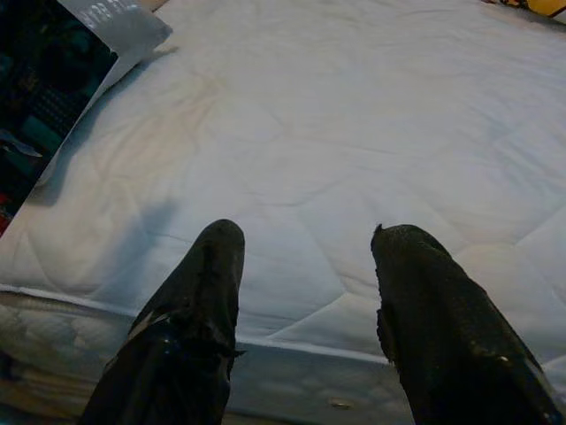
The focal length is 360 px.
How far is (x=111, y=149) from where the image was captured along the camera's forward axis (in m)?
0.440

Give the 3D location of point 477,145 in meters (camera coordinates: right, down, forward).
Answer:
(0.217, -0.070, 0.391)

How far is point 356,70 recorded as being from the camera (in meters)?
0.541

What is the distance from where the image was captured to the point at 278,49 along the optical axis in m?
0.626

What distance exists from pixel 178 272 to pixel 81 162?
16.55 inches

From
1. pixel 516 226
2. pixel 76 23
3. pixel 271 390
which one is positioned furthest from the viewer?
pixel 271 390

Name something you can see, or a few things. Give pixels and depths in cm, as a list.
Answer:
- mattress [336, 132]: 43.2 cm

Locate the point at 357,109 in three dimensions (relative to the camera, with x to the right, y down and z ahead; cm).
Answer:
(10.1, -12.9, 46.3)

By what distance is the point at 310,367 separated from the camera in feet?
1.163

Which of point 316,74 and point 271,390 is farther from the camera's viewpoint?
point 316,74

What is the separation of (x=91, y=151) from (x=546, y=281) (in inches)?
19.41

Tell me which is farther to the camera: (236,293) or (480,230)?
(480,230)

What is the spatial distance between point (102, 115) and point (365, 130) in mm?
358

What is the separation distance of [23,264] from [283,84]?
394 mm

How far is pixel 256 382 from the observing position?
403 mm

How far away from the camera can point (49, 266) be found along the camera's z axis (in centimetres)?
37.3

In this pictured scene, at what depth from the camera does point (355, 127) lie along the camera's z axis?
0.435m

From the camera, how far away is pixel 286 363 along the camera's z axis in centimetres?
35.7
